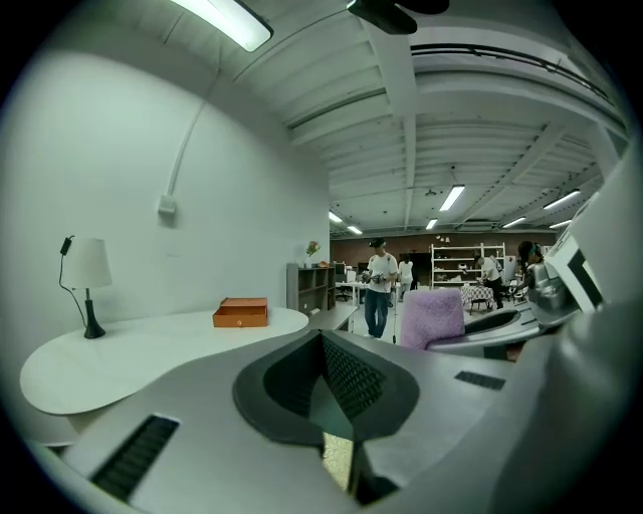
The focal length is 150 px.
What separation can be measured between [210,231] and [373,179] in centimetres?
275.6

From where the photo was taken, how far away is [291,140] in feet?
4.871

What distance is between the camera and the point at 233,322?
579mm

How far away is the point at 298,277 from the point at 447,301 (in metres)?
1.463

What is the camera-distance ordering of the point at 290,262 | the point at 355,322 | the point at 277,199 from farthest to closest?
the point at 355,322 > the point at 290,262 > the point at 277,199

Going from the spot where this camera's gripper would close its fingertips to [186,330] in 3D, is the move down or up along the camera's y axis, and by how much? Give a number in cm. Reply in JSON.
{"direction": "down", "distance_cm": 26.0}

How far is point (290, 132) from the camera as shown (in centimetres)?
148.3

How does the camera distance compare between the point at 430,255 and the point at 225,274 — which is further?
the point at 430,255

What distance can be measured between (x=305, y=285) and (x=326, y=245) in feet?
2.524

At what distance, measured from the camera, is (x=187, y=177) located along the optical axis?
66.9 centimetres

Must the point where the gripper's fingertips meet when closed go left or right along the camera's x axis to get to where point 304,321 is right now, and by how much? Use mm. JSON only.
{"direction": "left", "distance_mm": 81}

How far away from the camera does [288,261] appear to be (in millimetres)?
1489

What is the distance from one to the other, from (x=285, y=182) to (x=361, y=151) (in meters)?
1.275

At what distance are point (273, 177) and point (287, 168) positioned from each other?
280 mm

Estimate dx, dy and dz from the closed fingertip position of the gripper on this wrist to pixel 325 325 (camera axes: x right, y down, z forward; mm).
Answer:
(46, 637, 1325)

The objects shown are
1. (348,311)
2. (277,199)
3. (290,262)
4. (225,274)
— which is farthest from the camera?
(348,311)

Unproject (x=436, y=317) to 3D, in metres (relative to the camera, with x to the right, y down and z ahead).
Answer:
(0.107, 0.056, 0.114)

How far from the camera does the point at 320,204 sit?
82.86 inches

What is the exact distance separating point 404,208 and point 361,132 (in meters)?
2.807

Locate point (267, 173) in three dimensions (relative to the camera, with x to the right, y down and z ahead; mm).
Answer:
(-466, -753, 1234)

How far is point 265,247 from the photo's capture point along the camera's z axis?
1.238m

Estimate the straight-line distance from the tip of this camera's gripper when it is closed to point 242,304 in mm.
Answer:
768

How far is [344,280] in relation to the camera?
13.994ft

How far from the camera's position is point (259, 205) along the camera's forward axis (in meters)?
1.174

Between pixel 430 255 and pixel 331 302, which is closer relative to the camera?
pixel 331 302

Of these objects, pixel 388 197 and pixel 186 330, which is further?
pixel 388 197

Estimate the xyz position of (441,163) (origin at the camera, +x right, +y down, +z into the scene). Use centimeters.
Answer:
(192.6, -148.0, 179.7)
